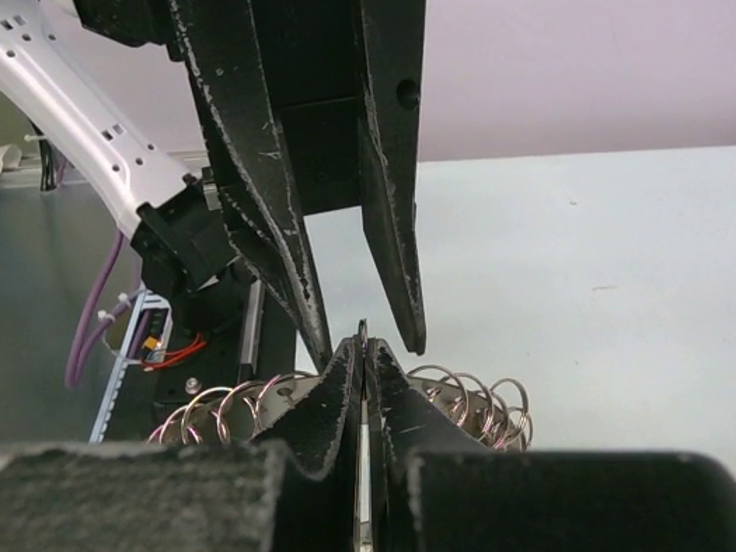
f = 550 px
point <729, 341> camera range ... 504 mm
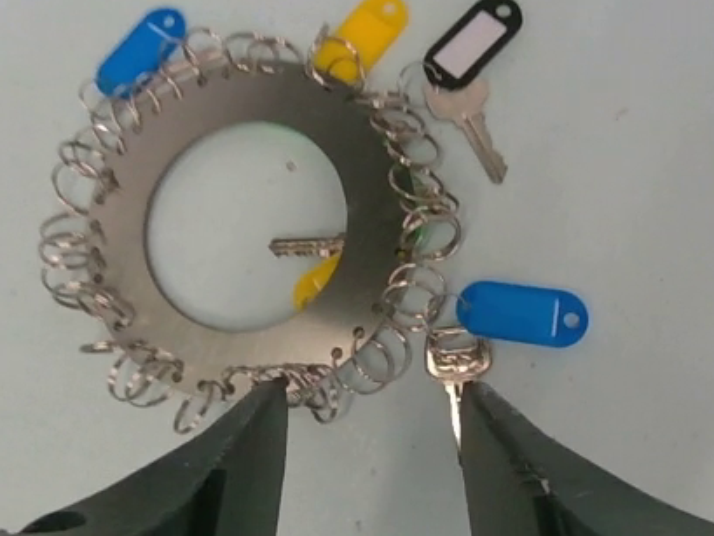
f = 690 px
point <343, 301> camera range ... 268 mm
